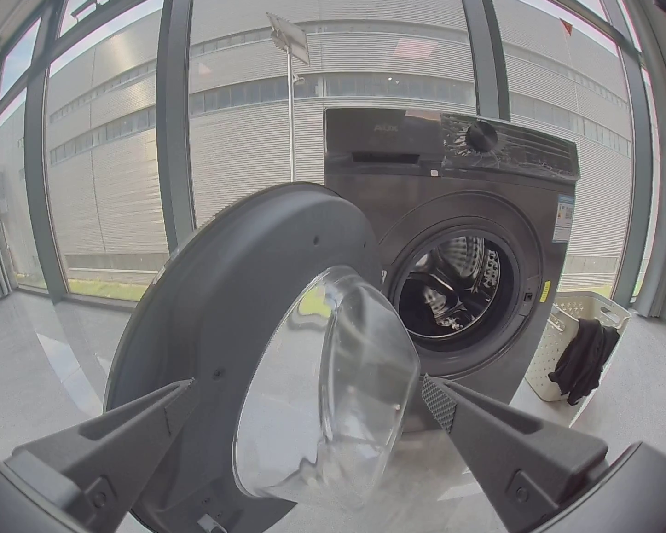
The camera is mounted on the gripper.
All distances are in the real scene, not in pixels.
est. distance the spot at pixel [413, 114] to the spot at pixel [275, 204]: 14.5 in
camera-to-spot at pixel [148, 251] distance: 44.8 in
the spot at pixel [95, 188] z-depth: 40.0 in
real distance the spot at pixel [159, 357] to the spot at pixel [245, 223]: 3.7 in
